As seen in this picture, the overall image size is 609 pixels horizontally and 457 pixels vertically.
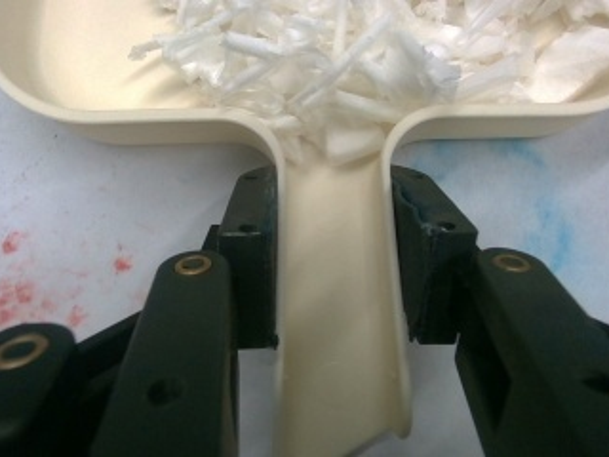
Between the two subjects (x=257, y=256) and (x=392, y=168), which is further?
(x=392, y=168)

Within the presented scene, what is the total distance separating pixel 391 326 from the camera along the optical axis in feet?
0.288

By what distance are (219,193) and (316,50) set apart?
0.045m

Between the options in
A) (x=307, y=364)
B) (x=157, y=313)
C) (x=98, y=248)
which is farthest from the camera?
(x=98, y=248)

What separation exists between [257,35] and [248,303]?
0.228 feet

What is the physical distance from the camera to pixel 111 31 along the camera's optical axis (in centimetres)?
11.4

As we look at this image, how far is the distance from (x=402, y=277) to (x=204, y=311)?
4.4cm

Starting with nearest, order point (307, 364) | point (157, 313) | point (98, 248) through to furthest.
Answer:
point (157, 313) < point (307, 364) < point (98, 248)

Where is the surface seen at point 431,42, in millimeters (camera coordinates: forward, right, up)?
(103, 32, 47)

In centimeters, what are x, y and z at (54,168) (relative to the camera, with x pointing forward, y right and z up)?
(11.7, -7.1, 1.7)

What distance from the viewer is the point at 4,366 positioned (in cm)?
5.2

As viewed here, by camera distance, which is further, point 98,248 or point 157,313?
point 98,248

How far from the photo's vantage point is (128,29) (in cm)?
11.4

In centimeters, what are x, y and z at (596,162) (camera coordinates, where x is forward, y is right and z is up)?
(11.2, 8.0, 1.8)

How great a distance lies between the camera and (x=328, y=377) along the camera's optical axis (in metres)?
0.089

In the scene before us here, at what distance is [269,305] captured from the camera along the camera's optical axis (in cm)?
7.9

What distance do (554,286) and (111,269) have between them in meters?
0.102

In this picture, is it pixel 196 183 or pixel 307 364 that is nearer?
pixel 307 364

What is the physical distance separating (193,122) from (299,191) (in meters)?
0.030

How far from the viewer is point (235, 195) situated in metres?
0.090

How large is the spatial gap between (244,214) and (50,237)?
6.6 cm

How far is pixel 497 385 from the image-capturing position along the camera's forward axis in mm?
65

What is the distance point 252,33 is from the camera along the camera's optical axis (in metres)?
0.105
